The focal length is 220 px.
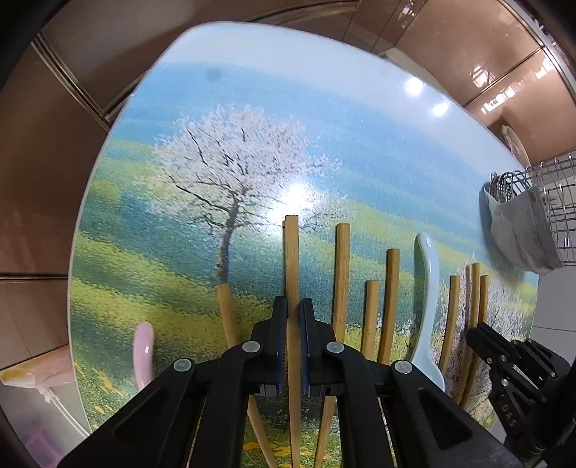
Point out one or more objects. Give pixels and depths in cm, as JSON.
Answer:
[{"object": "blossom-tree landscape", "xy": [252, 108], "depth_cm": 13.7}, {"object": "pink spoon", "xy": [144, 353], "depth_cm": 10.2}]

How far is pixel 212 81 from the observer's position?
0.439ft

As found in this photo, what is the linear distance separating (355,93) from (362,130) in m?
0.04

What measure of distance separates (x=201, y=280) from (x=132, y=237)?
0.06 meters

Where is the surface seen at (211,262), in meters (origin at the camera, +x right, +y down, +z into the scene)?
(-0.048, 0.010, 0.125)

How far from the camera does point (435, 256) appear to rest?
0.14m

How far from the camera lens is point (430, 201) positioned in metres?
0.15

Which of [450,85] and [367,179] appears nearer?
[367,179]

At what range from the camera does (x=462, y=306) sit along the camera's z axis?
0.15m

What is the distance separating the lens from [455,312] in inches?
5.82

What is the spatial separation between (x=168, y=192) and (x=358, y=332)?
0.507 ft

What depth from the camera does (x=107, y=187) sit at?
11.5 cm

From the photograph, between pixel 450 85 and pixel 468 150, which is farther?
pixel 450 85

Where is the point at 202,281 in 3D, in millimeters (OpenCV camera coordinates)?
(-54, 22, 123)

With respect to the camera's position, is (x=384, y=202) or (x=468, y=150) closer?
(x=384, y=202)

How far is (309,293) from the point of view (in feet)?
0.44

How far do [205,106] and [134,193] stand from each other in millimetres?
81

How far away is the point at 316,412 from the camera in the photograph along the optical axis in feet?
0.41
